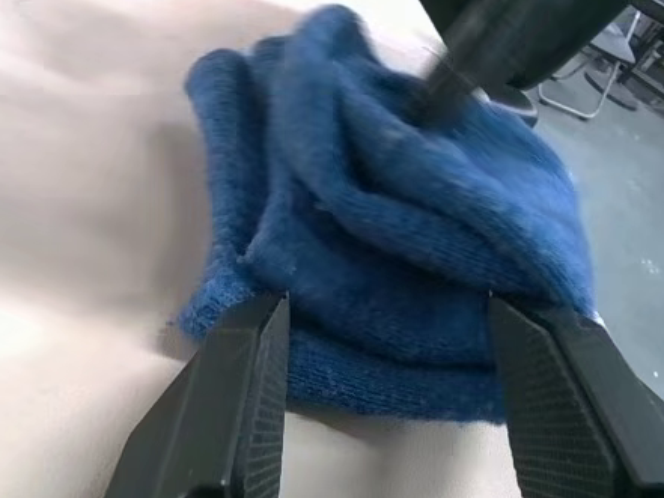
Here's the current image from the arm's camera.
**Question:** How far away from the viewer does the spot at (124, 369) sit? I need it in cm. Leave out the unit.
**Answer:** 9.2

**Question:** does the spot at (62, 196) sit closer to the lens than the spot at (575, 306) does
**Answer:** no

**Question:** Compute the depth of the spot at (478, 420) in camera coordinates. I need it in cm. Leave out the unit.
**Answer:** 10.6

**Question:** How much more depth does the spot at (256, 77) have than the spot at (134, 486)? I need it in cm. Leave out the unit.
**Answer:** 7.4

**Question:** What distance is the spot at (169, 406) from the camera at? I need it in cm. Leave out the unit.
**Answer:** 7.4

